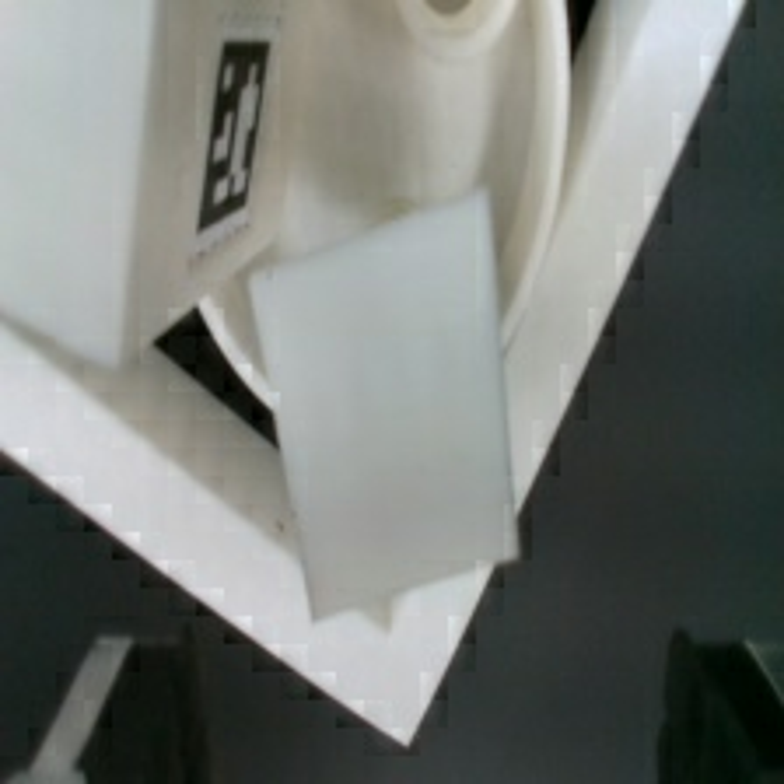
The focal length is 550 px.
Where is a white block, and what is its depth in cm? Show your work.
Position in the image: (383, 348)
Edges: (281, 427), (501, 386)
Apparent size = √((501 - 281)² + (427 - 386)²) = 224 px
Actual size ≈ 3.3 cm
Distance from the camera = focal length · actual size / apparent size = 550 · 3.3 / 224 = 8.1 cm
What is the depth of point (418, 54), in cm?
15.1
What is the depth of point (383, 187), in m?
0.16
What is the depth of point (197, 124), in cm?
8.9
